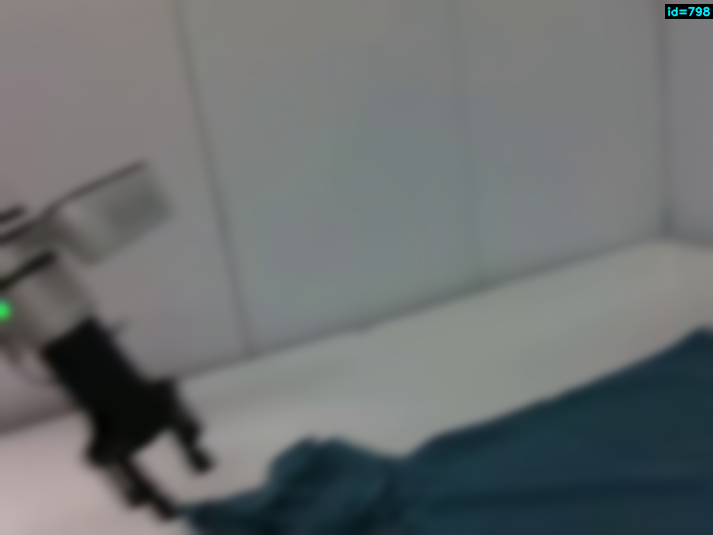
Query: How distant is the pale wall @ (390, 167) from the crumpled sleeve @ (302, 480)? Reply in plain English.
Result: About 0.507 metres apart.
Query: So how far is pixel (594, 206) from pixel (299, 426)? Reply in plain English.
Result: About 0.685 metres apart.
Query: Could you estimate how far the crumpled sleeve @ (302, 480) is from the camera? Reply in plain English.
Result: Roughly 0.575 metres.
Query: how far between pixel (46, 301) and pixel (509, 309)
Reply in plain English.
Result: 0.659 metres or so.
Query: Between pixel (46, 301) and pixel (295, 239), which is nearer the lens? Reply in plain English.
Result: Pixel (46, 301) is nearer.
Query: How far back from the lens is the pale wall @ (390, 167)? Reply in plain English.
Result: Roughly 0.955 metres.
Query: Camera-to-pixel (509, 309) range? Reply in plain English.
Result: Close to 0.963 metres.
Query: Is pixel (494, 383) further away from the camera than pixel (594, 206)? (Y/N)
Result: N.
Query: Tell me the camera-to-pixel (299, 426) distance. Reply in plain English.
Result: Estimated at 0.701 metres.
